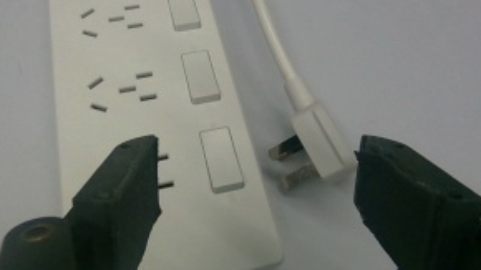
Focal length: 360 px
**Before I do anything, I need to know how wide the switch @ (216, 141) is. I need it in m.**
Probably around 0.013 metres.

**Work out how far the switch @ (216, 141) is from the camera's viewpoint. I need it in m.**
0.161 metres from the camera.

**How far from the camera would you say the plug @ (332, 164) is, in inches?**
About 6.0 inches from the camera.

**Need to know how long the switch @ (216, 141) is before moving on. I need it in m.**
Around 0.028 metres, longest side.

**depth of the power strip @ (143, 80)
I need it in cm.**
About 17.3 centimetres from the camera.

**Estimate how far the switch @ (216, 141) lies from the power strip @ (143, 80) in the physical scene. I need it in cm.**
approx 4.7 centimetres

